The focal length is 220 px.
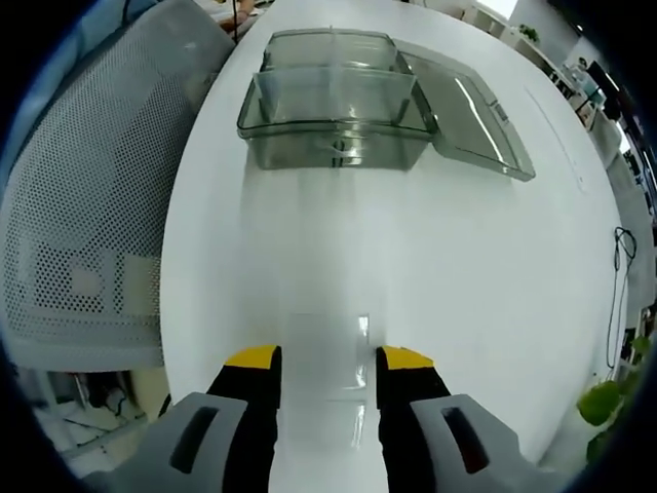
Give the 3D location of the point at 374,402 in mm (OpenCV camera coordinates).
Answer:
(29, 97, 113)

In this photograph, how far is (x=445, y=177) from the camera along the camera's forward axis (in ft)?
0.478

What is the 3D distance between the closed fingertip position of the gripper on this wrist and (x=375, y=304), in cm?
3.8

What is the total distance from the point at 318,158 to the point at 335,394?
150 millimetres

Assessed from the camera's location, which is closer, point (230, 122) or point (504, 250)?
point (504, 250)

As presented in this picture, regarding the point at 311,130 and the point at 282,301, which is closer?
the point at 311,130

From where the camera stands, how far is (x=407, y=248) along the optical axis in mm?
133

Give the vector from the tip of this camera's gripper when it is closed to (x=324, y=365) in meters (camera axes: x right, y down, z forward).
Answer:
(-0.007, 0.007, -0.007)

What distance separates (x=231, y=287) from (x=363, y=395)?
0.109 metres

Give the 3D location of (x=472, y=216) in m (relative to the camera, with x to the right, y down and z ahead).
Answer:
(0.110, -0.027, 0.140)

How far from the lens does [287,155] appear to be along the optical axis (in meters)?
0.124

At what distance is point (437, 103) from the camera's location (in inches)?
5.20

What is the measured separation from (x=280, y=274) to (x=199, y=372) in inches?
3.67

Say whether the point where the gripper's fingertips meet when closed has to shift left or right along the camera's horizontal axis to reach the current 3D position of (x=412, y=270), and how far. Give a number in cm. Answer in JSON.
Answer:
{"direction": "right", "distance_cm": 4.8}

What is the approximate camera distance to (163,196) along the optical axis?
160mm

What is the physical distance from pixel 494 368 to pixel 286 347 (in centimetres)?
15.9

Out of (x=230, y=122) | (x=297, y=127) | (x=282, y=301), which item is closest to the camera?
(x=297, y=127)

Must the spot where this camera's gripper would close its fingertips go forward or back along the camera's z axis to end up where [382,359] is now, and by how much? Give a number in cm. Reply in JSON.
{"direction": "back", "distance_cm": 3.5}

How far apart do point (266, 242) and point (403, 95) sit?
0.144 m

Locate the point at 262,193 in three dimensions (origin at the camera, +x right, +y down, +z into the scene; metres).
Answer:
(-0.046, -0.039, 0.140)

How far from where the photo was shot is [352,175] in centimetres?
14.3

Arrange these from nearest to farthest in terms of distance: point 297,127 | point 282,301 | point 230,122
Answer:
point 297,127
point 282,301
point 230,122

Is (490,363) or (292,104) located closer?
(490,363)

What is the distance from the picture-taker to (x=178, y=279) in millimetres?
127

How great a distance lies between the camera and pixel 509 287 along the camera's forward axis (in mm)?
128

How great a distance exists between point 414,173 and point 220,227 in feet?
0.472

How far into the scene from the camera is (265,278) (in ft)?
0.421
